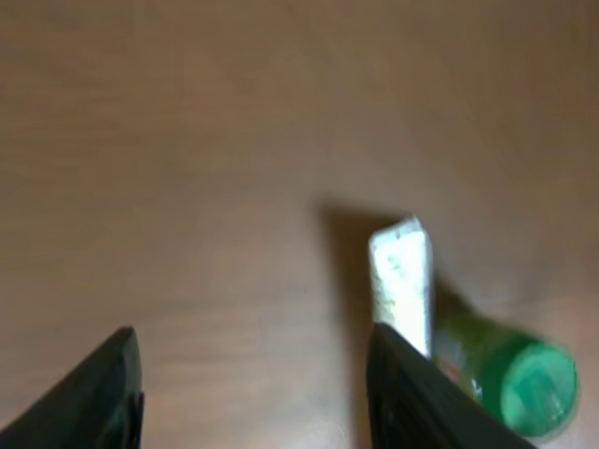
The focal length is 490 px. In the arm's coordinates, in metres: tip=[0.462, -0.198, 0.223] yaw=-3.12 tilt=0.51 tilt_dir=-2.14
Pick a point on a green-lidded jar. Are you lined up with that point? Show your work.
Green-lidded jar: at (514, 371)
Spot straight below the gripper: (151, 219)
Gap right in the image ≈ 0.221 m
Gap up in the image ≈ -0.095 m
Image right, in the arm's axes = (cos(yaw), sin(yaw)) = (cos(-3.12), sin(-3.12)) = (-1.000, -0.022)
Image up, in the arm's axes = (-sin(yaw), cos(yaw)) = (0.022, -1.000)
Move = gap right × image right + gap up × image up = 0.221 × (-1.000, -0.022) + (-0.095) × (0.022, -1.000) = (-0.223, 0.090) m
Target = tip + move = (0.462, -0.198) + (-0.223, 0.090) = (0.239, -0.108) m
Distance to move = √((-0.223)² + 0.090²) = 0.240 m
Lined up (within 0.02 m)? 0.240 ≥ 0.02, so no
